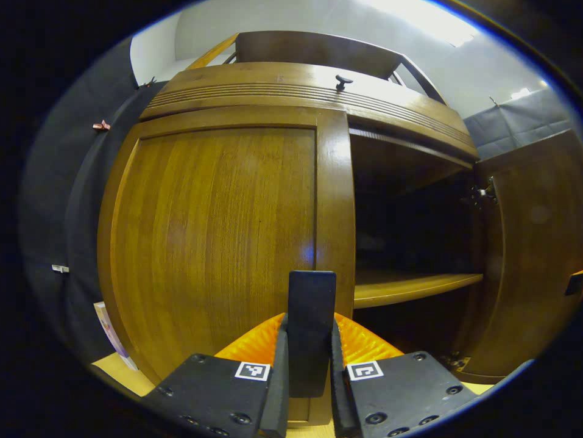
Operator: Depth estimate for the spot at (315, 242), please. (Unit: meters)
Robot: About 0.165 m
Operator: From this vantage point, how far off is the spot at (438, 160)? (Unit: meters)
Robot: About 0.226 m
Operator: Tell me the distance between the spot at (406, 226) and the spot at (315, 242). (Unit: meters)
Robot: About 0.402 m
Operator: I want to know how far the spot at (406, 226) is from the camera. (Unit: meters)
Robot: About 0.451 m
Operator: I want to know how far the spot at (371, 87) is from the camera. (Unit: meters)
Robot: About 0.217 m
